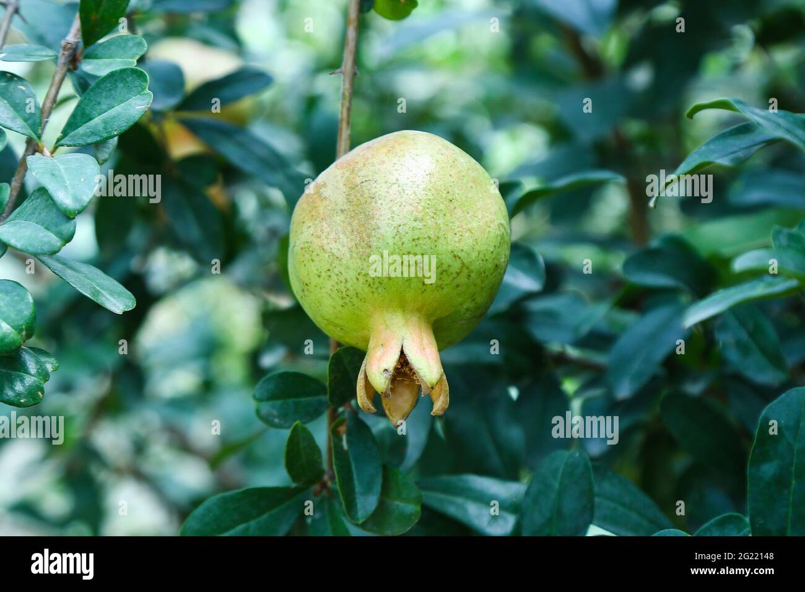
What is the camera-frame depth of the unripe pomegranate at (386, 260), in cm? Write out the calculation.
Opposite edges: (397, 130), (397, 425)
True size across the view ≈ 8.9 cm
Size in the image = 425 − 130 = 295 px
Focal length ≈ 1990 px
Depth = focal length × true size / size in the image = 1990 × 8.9 / 295 = 60.0 cm
